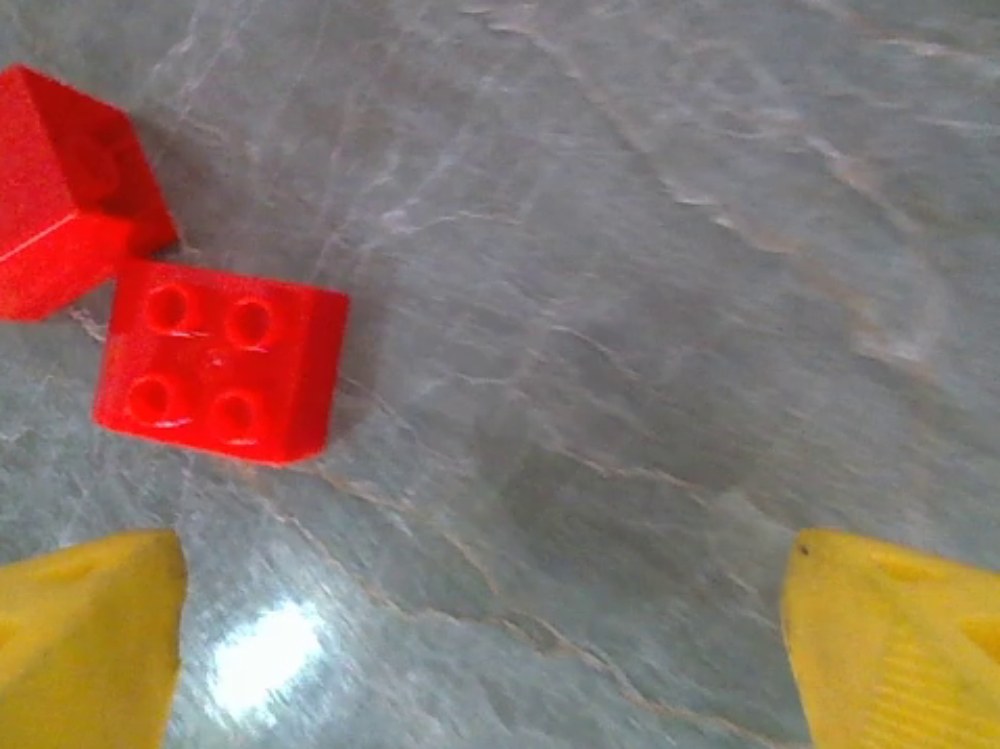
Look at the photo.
1. If this picture were rotated 90 degrees counterclockwise, which of the tipped brick at [5, 197] or the studs-up brick at [224, 364] would be further left?
The tipped brick
2. If the image is covered over from the bottom upward, is the studs-up brick at [224, 364] hidden before the tipped brick at [5, 197]?
Yes
3. If the tipped brick at [5, 197] were shoved straight away from the studs-up brick at [224, 364], which way would it slide in the camera's view, left or right?
Left
4. The tipped brick at [5, 197] gets reached by a sideways scan starting at the image centre if the scan goes which way, left or right?
Left
